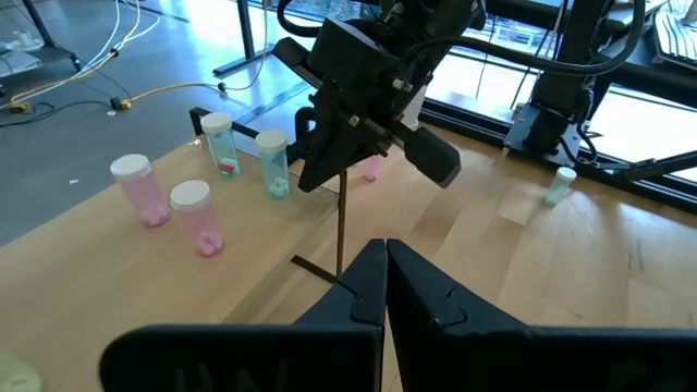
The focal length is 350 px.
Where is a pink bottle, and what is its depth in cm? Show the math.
Position in the image: (132, 170)
Edges: (124, 155), (159, 224)
Size in pixels = √((159 − 124)² + (224 − 155)²) = 77 px
Physical size ≈ 6.4 cm
Distance from the camera = focal length × physical size ÷ size in pixels = 350 × 6.4 ÷ 77 = 29.1 cm
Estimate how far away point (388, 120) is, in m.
0.28
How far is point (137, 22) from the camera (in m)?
3.56
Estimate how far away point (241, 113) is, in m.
2.43
